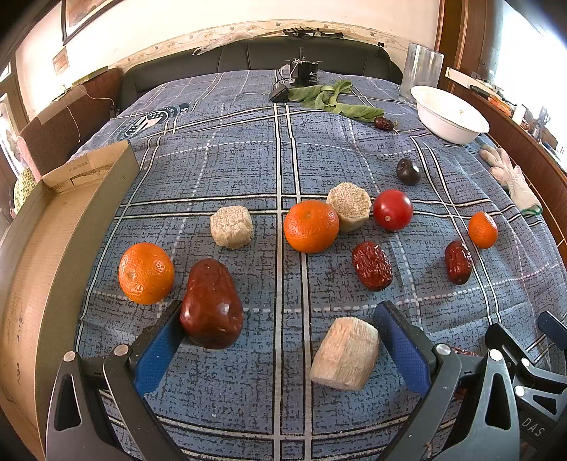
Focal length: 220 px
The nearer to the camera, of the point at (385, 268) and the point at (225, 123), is the point at (385, 268).
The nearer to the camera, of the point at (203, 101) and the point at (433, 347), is the point at (433, 347).
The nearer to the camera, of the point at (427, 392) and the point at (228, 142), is the point at (427, 392).
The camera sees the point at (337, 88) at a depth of 12.8 in.
